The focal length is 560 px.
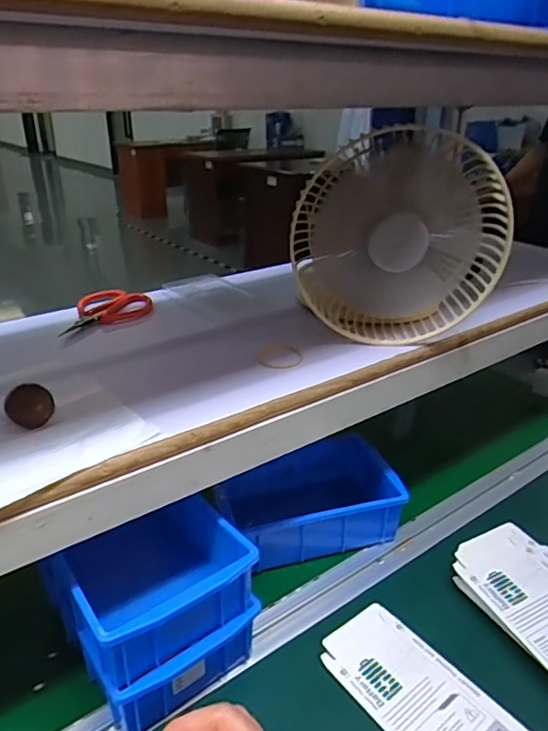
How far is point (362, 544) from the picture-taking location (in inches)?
24.04

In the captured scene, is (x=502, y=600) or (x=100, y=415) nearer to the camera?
(x=100, y=415)

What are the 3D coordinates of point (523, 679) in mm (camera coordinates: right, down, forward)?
(211, 265, 474)

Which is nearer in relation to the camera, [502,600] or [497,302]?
[502,600]

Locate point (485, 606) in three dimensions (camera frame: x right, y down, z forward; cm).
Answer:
(19.9, 22.7, 52.8)

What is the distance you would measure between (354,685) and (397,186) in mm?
440

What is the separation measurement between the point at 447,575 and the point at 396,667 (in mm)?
117

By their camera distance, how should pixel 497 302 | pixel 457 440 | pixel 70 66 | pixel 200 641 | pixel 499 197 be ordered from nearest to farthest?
pixel 70 66
pixel 200 641
pixel 499 197
pixel 497 302
pixel 457 440

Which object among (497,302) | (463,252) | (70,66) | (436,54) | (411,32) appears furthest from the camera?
(497,302)

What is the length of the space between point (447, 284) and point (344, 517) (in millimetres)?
261

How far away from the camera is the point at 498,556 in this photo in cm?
56.6

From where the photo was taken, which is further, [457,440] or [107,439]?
[457,440]

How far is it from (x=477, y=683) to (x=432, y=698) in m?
0.043

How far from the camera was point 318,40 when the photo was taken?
32.1 centimetres

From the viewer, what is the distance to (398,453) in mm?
1170

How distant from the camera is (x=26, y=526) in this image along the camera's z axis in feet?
1.149

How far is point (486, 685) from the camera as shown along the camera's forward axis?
46.9 cm

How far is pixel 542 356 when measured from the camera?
2.862 feet

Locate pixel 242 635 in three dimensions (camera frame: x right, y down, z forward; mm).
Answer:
(-27, 230, 477)

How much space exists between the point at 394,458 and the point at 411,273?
696mm

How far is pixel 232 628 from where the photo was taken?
45.2cm

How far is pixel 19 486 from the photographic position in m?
0.351

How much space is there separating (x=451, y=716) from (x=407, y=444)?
2.362ft
